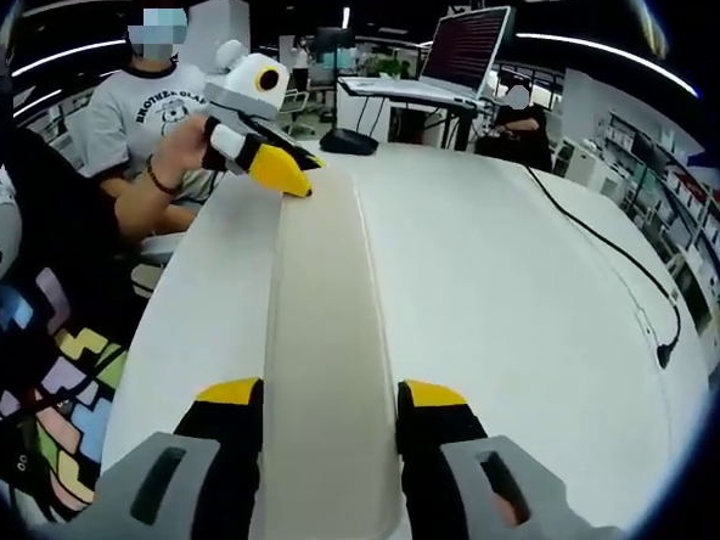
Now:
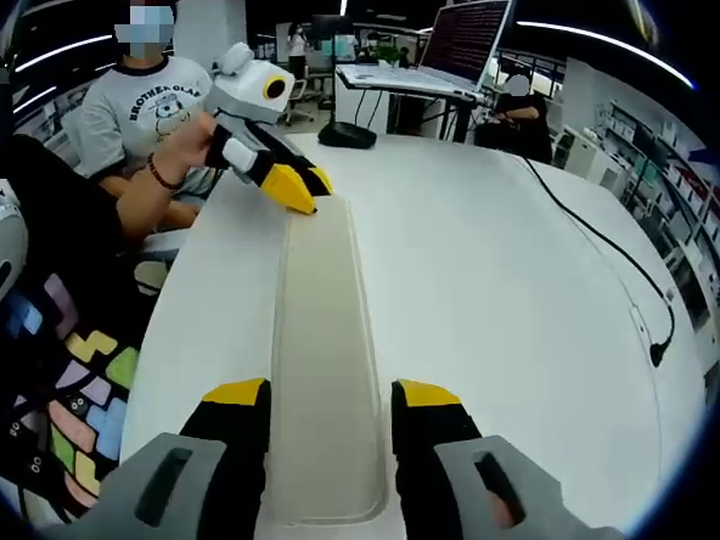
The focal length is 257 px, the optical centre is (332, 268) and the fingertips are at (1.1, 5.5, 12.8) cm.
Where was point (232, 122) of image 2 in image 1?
[224, 113]
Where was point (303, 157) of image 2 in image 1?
[300, 147]
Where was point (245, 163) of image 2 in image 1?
[232, 148]
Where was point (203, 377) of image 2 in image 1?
[194, 381]
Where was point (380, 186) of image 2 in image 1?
[382, 190]
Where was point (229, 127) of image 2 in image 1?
[219, 116]
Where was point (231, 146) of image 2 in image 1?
[219, 132]
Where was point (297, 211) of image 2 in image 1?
[291, 195]
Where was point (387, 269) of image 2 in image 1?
[392, 269]
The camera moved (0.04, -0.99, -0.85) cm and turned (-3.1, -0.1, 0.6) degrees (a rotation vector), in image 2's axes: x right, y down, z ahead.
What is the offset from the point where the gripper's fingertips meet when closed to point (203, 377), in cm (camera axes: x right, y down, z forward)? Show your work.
Same point in image 1: (194, 381)
Lens distortion: too large to triangulate
Estimated depth ≈ 14.8 cm
Right of the camera ≈ -8.8 cm
Down from the camera ≈ 7.4 cm
Offset = (right, down, depth) − fingertips = (-8.8, 7.4, 14.8) − (1.1, 5.5, 12.8) = (-9.9, 1.9, 2.0) cm
Between the fingers? no
